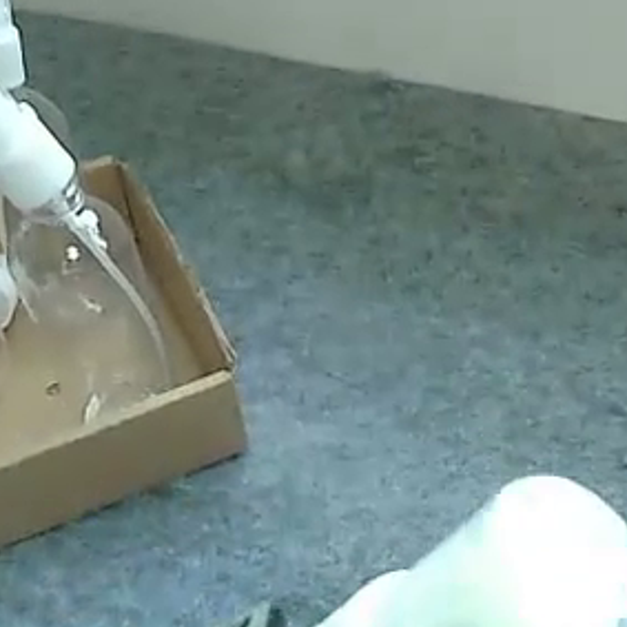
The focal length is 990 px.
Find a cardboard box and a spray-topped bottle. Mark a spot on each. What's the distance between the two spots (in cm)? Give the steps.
Cardboard box: pixel (38, 468), depth ≈ 33.2 cm
Spray-topped bottle: pixel (72, 251), depth ≈ 31.8 cm
Difference in the image plane ≈ 7.1 cm
Depth difference = 33.2 - 31.8 = 1.4 cm
Distance = √(difference in the image plane² + depth difference²) = √(7.1² + 1.4²) = 7.2 cm
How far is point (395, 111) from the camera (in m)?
0.51
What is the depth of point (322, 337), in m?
0.41
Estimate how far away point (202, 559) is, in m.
0.35
